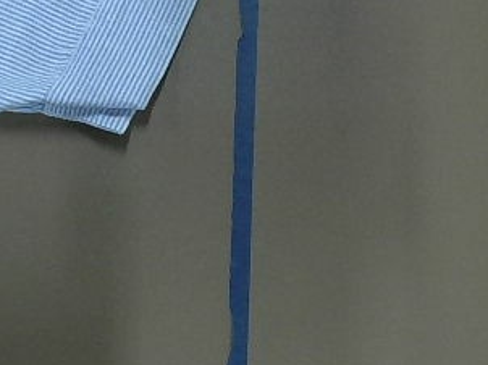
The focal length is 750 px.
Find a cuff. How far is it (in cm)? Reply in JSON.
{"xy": [109, 79], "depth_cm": 36.6}
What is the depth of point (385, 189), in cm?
36.6
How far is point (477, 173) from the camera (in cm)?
36.6
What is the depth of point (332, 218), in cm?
36.6
